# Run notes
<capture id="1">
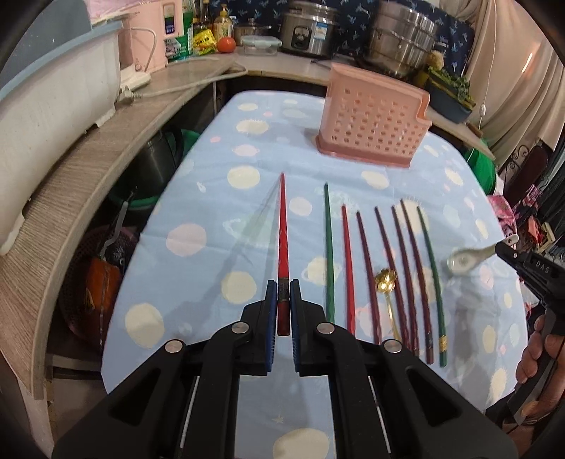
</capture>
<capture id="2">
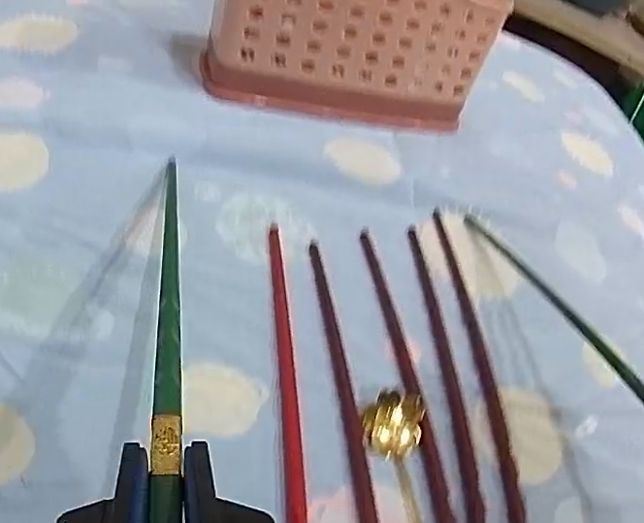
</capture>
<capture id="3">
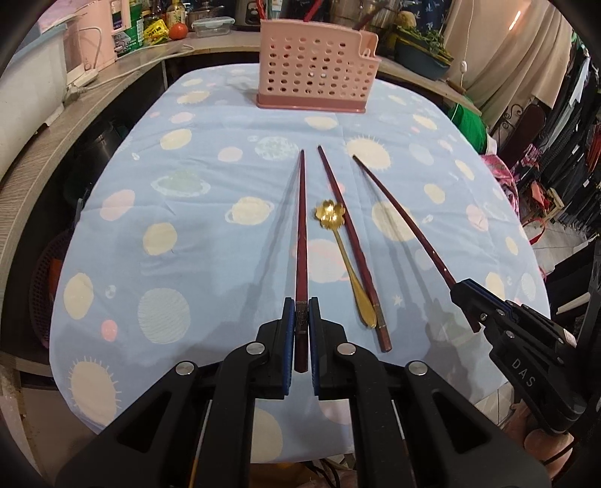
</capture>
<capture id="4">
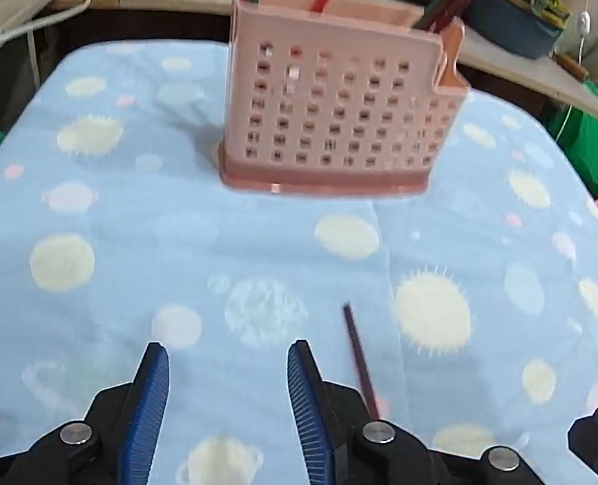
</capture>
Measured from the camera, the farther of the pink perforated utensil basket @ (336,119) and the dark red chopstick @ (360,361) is the pink perforated utensil basket.
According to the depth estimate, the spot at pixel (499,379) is 26.4 centimetres from the camera.
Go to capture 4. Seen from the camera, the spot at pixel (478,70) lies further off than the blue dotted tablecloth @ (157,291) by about 41.1 centimetres.
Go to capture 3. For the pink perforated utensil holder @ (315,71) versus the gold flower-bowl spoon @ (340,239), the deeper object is the pink perforated utensil holder.
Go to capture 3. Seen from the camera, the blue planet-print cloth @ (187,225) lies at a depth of 19.3 centimetres.
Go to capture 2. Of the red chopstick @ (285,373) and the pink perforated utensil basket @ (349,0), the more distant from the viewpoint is the pink perforated utensil basket.
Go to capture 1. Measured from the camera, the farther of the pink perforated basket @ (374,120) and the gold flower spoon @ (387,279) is the pink perforated basket.
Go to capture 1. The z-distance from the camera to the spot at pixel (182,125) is 60.2 centimetres.
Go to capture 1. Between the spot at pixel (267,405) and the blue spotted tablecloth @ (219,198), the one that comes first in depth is the spot at pixel (267,405).
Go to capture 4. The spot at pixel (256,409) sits 22.0 centimetres from the camera.
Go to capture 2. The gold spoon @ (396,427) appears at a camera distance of 23.8 centimetres.
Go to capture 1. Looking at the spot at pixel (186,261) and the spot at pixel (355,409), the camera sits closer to the spot at pixel (355,409).
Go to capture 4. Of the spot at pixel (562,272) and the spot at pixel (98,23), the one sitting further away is the spot at pixel (98,23).
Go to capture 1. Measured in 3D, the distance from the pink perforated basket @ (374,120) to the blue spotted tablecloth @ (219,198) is 25.4 centimetres.
